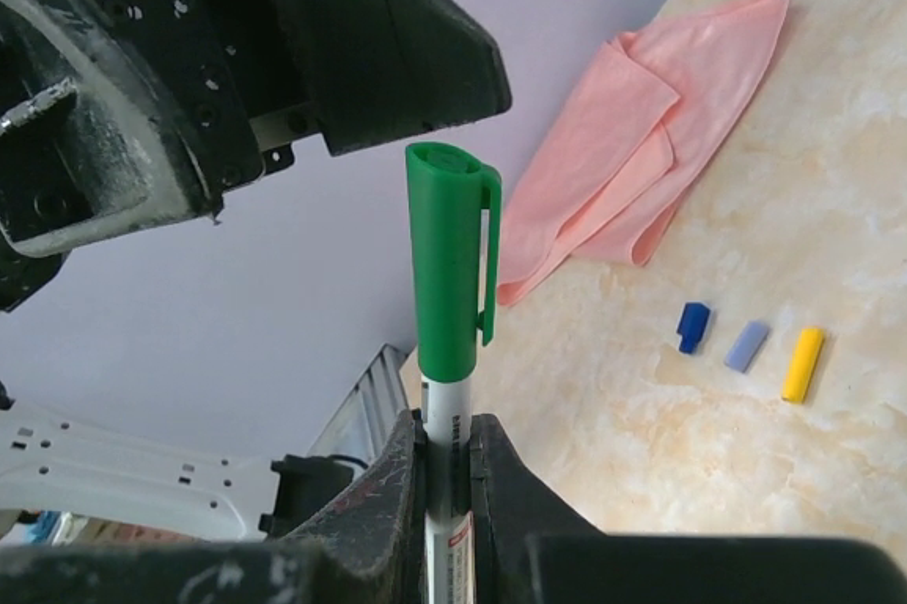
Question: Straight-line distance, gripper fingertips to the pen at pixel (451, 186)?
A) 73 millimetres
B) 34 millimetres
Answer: A)

